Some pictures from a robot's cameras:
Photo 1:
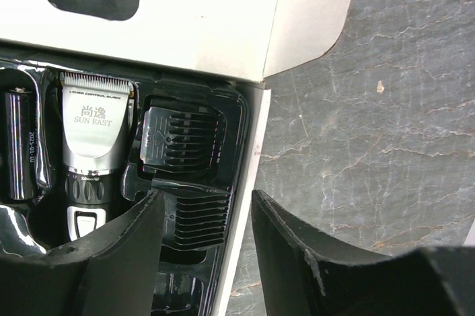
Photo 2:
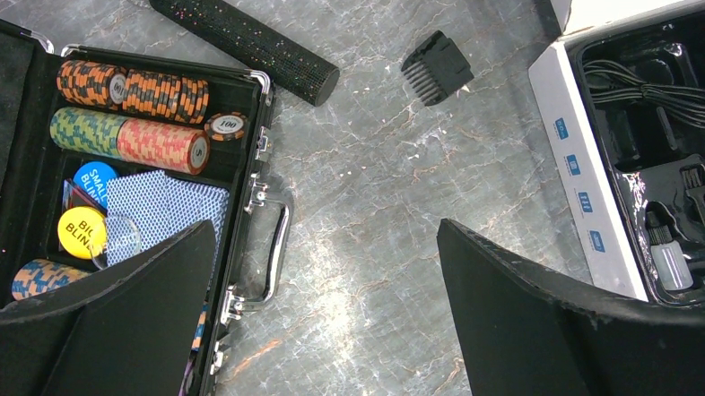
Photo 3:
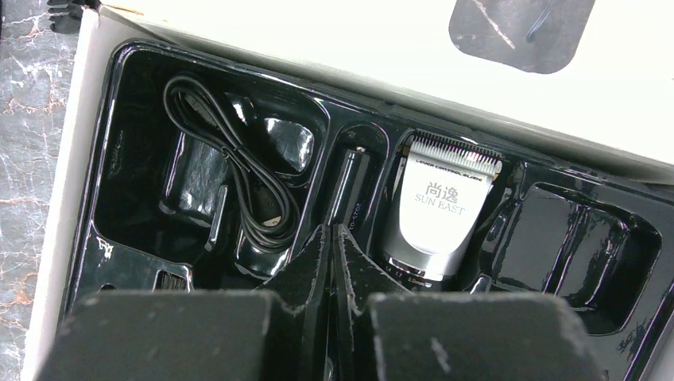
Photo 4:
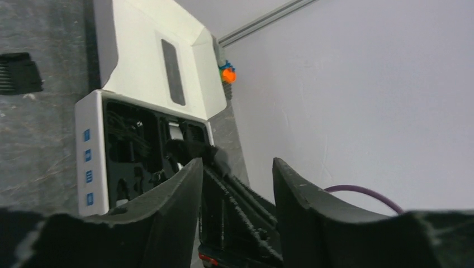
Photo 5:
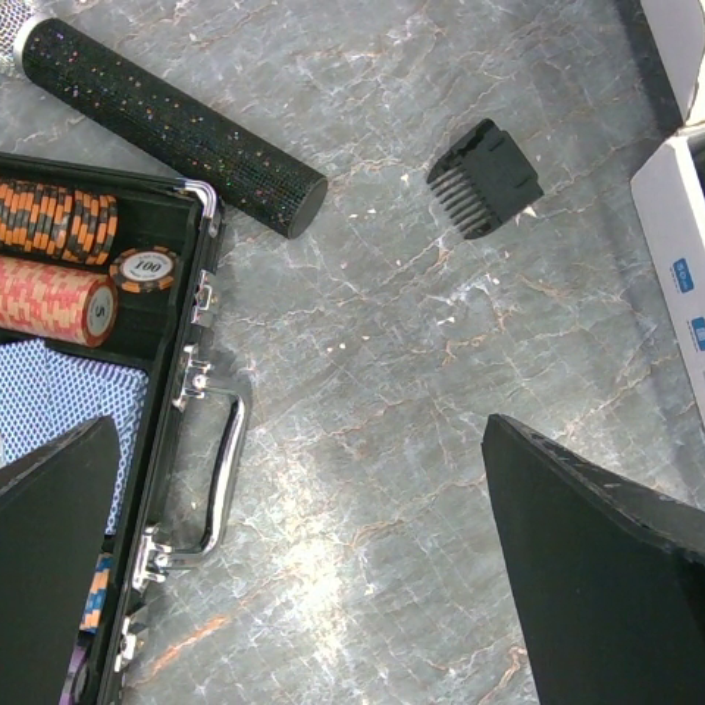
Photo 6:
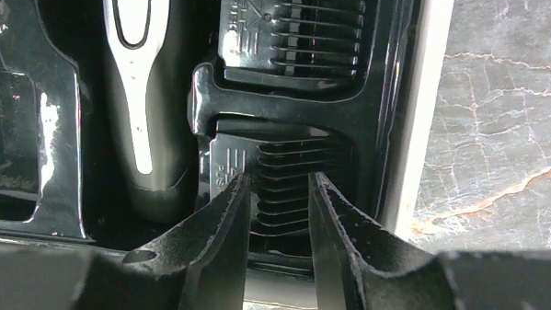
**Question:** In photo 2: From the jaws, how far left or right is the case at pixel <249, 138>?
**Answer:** left 2.5 inches

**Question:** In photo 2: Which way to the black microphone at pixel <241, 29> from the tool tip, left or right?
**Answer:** left

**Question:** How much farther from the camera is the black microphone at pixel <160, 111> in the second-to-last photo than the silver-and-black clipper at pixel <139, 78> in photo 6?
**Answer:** 7.8 inches

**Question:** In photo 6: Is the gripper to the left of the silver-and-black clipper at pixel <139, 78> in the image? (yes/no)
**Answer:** no

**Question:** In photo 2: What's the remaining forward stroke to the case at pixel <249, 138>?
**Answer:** 6.0 inches

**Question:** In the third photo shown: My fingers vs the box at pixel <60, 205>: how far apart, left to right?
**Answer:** left 5.1 inches

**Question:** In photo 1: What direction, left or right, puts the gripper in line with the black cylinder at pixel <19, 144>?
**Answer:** left

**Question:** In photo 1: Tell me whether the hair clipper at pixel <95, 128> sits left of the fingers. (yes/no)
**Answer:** yes

